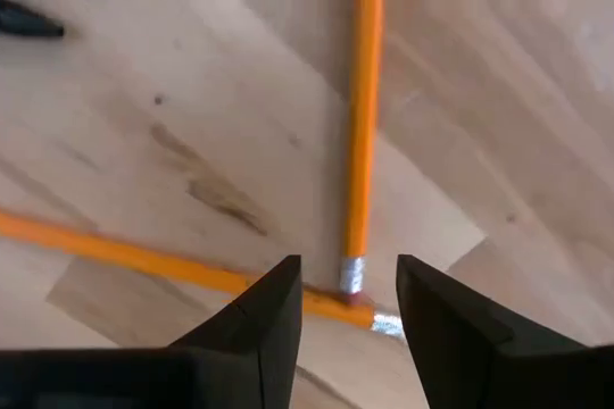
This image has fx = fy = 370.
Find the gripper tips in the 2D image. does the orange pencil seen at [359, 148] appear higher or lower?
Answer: In the 2D image, the orange pencil seen at [359, 148] appears higher than the gripper tips.
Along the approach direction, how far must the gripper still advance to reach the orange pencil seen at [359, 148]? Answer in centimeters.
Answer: About 1.6 cm along the axis.
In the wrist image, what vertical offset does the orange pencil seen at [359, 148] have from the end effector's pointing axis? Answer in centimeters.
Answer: 3.2 cm up.
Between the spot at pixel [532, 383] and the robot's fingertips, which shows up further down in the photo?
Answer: In the photo, the spot at pixel [532, 383] appears further down.
